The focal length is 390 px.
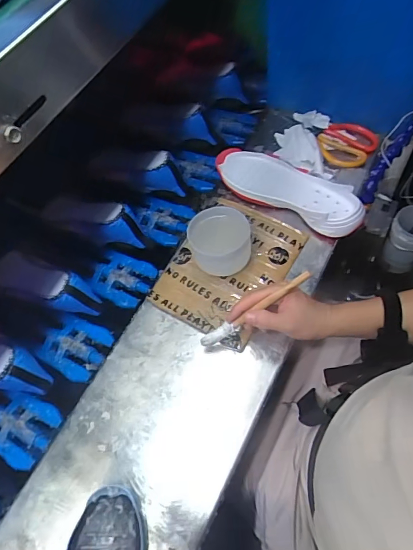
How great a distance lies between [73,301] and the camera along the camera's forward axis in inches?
24.37

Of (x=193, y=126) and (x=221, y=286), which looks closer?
(x=221, y=286)

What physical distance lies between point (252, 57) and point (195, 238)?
59.6 cm

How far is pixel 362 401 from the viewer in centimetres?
42.6

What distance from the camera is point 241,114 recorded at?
0.932 metres

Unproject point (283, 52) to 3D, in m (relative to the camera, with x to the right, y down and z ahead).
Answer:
(0.169, -0.488, 0.862)

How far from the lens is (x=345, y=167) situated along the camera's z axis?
728 millimetres

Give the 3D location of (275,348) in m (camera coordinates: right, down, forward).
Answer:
(0.101, 0.108, 0.575)

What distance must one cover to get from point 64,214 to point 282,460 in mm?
568

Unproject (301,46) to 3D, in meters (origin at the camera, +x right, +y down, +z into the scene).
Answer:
(0.210, -0.507, 0.869)

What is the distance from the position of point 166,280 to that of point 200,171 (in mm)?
298

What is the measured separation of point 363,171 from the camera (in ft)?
2.355

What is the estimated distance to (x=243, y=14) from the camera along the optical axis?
0.739 meters

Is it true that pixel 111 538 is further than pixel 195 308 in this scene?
No

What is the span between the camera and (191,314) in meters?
0.608

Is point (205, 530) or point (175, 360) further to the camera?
point (175, 360)

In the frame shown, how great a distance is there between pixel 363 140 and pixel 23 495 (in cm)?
81.9

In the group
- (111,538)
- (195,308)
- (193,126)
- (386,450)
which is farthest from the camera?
(193,126)

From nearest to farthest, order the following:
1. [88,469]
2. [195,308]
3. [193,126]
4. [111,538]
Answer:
1. [111,538]
2. [88,469]
3. [195,308]
4. [193,126]

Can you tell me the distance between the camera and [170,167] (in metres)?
0.720

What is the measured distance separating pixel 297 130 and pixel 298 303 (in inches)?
16.32

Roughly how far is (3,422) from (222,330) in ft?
1.232

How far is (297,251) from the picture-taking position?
649 mm
